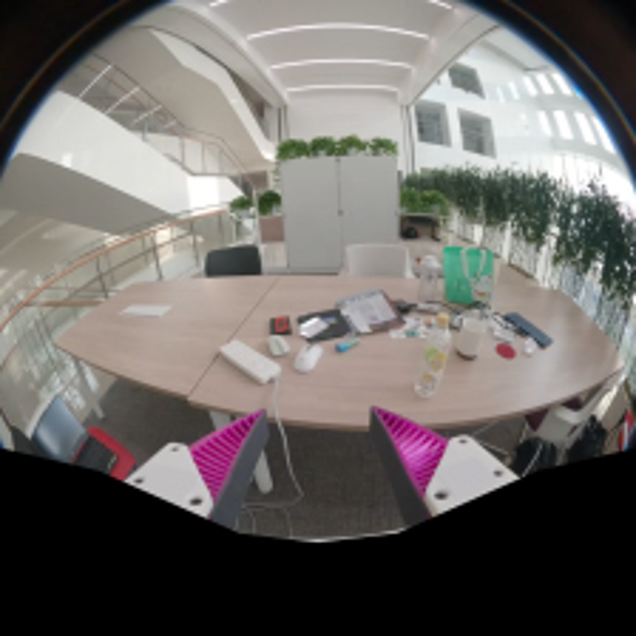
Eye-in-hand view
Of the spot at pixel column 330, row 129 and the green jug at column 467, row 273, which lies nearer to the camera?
The green jug at column 467, row 273.
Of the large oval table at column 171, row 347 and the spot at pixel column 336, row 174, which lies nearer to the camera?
The large oval table at column 171, row 347.
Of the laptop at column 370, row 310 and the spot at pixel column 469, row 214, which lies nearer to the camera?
The laptop at column 370, row 310.
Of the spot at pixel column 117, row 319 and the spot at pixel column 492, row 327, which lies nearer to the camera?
The spot at pixel column 492, row 327.
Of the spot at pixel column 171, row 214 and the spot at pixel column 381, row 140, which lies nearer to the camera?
The spot at pixel column 381, row 140.
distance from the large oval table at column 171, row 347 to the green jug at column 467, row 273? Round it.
About 1.3 m.
